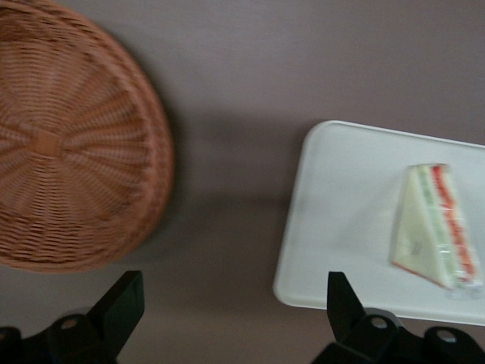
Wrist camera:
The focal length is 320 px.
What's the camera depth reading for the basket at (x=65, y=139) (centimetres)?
35.5
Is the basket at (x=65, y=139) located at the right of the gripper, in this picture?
no
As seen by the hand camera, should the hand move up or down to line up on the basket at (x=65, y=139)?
up
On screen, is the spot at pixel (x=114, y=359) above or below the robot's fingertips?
below
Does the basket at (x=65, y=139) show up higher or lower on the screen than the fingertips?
higher
